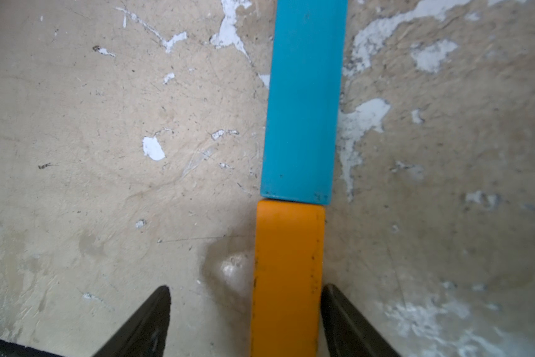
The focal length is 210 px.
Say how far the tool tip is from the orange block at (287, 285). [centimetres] 2.0
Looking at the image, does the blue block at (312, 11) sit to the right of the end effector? yes
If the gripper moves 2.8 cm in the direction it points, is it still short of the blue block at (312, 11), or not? yes
